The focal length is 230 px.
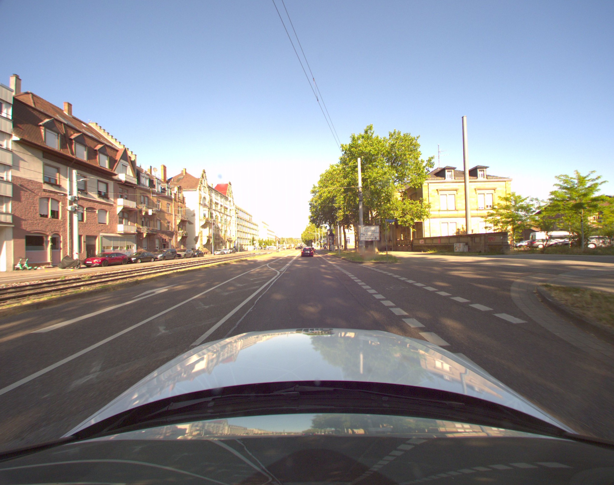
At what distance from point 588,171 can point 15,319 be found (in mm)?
31376

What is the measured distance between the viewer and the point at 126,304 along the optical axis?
595cm

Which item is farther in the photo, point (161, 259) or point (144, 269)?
point (161, 259)

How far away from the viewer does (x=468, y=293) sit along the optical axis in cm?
619

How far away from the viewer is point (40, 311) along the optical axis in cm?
554

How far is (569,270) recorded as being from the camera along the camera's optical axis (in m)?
8.42

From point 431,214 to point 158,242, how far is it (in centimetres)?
4470

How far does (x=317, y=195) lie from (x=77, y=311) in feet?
141

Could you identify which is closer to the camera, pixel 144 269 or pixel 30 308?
pixel 30 308

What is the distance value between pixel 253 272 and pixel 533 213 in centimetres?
2754

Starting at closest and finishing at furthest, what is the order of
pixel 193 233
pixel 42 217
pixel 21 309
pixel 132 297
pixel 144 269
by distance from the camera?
pixel 21 309, pixel 132 297, pixel 144 269, pixel 42 217, pixel 193 233

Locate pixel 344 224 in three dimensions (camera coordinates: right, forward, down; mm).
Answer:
(7197, 50339, -3638)

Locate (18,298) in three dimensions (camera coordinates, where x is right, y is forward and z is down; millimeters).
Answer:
(-10610, 8322, 2034)

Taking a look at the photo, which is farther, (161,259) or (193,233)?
(193,233)

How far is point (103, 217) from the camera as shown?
30024mm

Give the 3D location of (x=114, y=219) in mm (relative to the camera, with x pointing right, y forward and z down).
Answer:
(-26940, 31397, -2964)

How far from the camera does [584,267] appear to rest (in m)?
8.69

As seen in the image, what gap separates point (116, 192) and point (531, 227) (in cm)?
4990

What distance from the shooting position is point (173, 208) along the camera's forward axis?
1785 inches

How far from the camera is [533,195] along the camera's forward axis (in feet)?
75.8

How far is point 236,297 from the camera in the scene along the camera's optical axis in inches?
261

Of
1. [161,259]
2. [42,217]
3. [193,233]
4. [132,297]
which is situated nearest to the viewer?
[132,297]

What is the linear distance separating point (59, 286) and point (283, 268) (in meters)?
11.2
